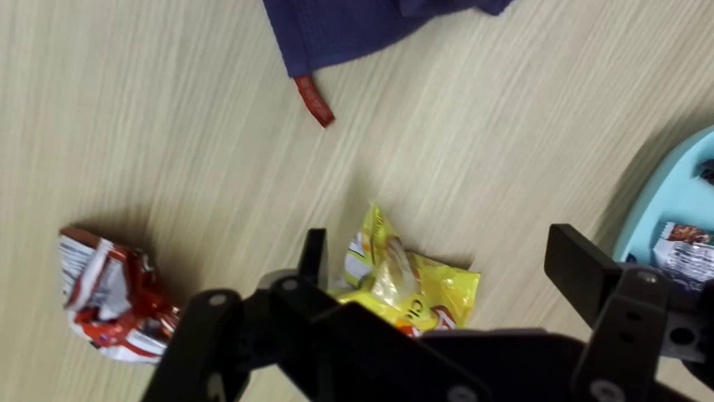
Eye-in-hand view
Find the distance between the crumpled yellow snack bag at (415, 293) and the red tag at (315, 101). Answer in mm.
around 158mm
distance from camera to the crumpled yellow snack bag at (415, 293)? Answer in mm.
around 296mm
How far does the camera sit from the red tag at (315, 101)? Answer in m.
around 0.302m
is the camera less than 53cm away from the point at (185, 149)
yes
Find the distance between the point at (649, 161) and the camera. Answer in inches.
around 12.6in
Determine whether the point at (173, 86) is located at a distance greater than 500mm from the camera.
no
